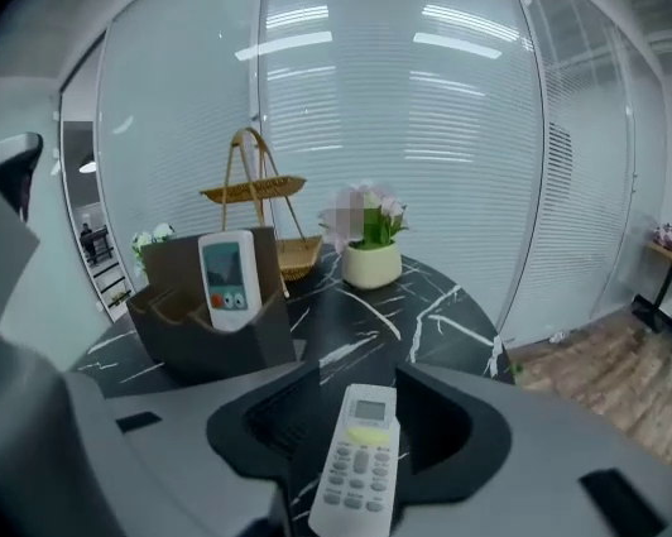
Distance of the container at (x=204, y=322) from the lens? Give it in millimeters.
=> 158 mm, roughly.
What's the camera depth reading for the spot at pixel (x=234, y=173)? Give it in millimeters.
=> 615 mm from the camera.
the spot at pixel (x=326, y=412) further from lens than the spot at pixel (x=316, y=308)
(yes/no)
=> no
